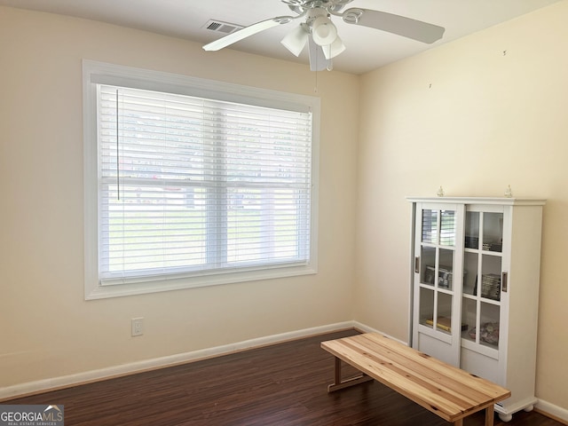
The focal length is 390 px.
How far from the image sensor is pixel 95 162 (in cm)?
279

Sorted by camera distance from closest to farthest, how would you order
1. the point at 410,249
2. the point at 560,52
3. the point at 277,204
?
the point at 560,52 → the point at 410,249 → the point at 277,204

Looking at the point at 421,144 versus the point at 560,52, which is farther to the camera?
the point at 421,144

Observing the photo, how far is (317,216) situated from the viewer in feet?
12.4

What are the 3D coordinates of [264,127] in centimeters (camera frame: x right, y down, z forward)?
(-17, -76, 345)

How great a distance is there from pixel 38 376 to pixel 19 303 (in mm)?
527

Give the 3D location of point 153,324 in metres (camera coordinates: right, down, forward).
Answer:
(-1.03, 0.88, 3.05)

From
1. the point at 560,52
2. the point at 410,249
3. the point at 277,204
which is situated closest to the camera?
the point at 560,52

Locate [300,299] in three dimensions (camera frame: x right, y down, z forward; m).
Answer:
(0.16, 0.83, 3.73)

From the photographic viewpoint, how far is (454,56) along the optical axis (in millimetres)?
3029

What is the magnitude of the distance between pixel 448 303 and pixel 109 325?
8.10 feet

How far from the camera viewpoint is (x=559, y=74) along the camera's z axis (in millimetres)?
2396

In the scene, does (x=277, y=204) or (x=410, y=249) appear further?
(x=277, y=204)

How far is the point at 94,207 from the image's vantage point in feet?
9.17

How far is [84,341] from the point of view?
2805mm

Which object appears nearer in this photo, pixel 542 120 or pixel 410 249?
pixel 542 120

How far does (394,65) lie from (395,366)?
8.53 feet

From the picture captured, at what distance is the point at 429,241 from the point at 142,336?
2.30 m

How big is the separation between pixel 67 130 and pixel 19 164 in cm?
38

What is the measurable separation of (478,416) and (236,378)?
1.65m

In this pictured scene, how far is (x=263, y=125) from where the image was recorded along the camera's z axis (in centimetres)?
344

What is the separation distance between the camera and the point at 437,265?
9.21ft

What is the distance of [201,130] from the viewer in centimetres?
316
